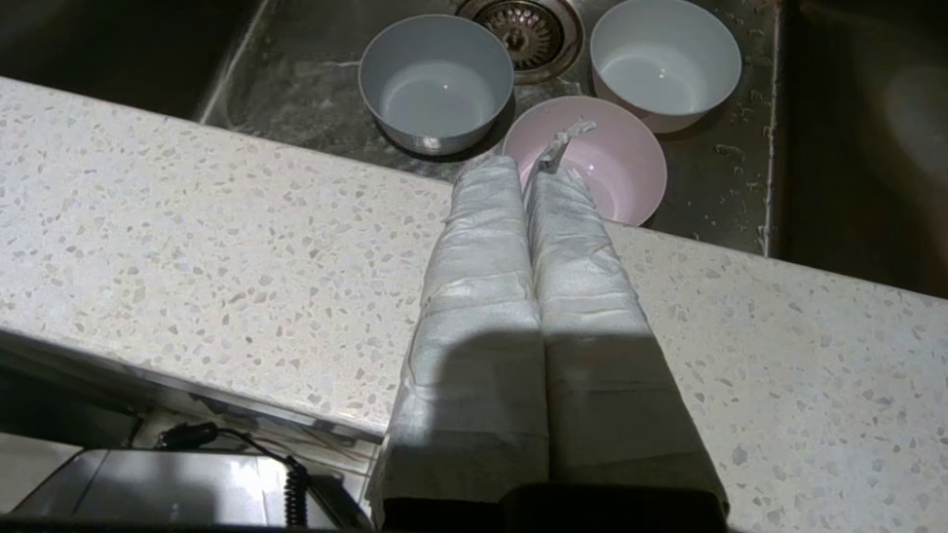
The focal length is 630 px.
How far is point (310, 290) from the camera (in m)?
0.231
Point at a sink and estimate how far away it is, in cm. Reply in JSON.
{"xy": [894, 110], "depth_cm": 37.6}
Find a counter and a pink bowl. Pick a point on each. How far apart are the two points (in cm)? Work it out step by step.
Counter: pixel (126, 197), depth ≈ 24.5 cm
Pink bowl: pixel (613, 158), depth ≈ 50.8 cm
Gap in the image plane ≈ 25.8 cm
Depth gap = 50.8 - 24.5 = 26.3 cm
Total distance = √(gap in the image plane² + depth gap²) = √(25.8² + 26.3²) = 36.8 cm
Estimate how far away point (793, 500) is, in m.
0.198
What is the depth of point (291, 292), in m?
0.231
